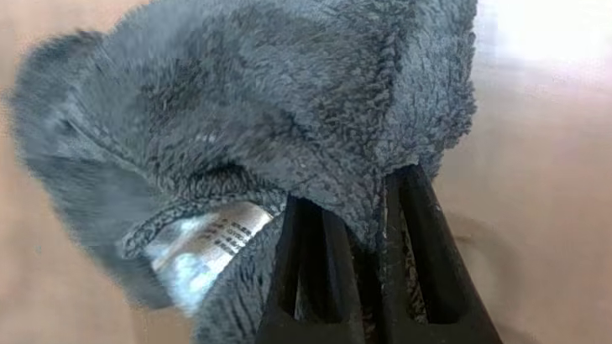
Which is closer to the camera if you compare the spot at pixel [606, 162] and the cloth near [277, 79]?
cloth near [277, 79]
